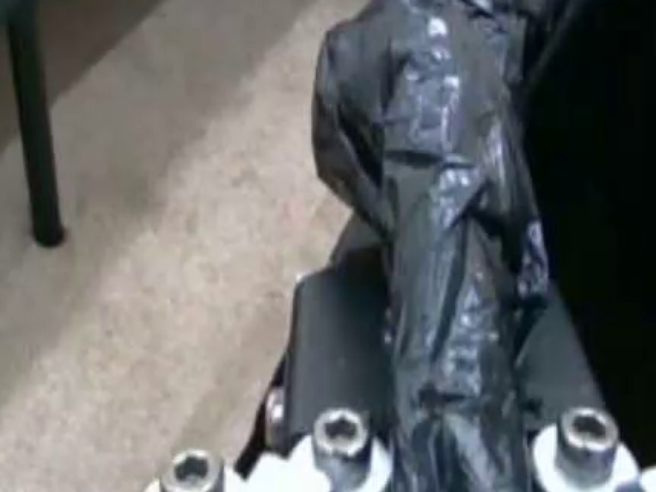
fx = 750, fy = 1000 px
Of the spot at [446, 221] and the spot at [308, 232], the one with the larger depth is the spot at [308, 232].
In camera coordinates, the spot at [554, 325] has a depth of 107 millimeters.
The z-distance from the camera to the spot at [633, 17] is 161 millimeters.
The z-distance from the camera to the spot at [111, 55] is 857 millimeters.
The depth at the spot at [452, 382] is 88 millimeters.
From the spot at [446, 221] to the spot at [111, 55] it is 819 millimeters.
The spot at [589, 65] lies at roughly 163 millimeters from the camera.
